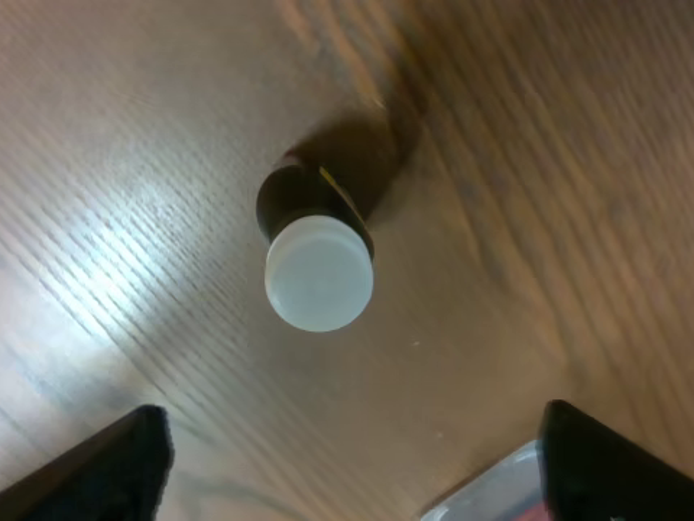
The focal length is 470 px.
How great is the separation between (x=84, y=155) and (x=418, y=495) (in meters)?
0.272

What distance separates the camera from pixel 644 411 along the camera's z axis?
0.290 m

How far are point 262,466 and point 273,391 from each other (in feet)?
0.174

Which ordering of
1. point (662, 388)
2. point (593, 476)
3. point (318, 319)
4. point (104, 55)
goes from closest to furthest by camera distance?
point (593, 476)
point (318, 319)
point (104, 55)
point (662, 388)

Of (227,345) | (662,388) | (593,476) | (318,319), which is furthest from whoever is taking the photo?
(662,388)

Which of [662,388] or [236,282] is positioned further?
[662,388]

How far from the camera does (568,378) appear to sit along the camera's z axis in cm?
27.8

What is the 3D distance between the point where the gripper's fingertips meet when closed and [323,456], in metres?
0.205

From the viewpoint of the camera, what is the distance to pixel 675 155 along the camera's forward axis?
0.240 metres

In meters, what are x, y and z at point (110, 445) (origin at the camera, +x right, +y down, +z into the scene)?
(-0.038, 0.029, 0.074)

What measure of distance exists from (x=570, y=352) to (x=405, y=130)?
6.32 inches

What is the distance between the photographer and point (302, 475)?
0.285 meters

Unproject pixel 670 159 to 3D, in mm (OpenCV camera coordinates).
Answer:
(165, -51, 240)

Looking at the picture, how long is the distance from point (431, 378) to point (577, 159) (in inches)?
5.53

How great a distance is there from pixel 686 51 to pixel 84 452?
0.933 ft

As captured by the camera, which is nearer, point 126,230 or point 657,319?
point 126,230

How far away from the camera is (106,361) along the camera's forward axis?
25.1 cm

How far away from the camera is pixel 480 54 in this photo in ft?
0.712

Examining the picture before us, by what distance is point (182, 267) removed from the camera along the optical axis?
0.238 metres

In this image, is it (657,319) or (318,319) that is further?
(657,319)

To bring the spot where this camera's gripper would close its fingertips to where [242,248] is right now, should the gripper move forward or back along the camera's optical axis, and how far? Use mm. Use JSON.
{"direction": "forward", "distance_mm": 142}

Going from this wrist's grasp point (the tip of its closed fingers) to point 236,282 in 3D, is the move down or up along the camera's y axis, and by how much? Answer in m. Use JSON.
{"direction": "up", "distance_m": 0.022}

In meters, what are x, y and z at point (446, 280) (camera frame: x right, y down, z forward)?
(0.053, 0.010, 0.252)

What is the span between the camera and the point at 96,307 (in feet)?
0.790

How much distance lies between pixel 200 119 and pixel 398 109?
9.2 centimetres

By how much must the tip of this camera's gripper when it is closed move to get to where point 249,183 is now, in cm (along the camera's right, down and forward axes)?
(-4.6, -7.1, 13.2)

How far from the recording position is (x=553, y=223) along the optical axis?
0.246 m
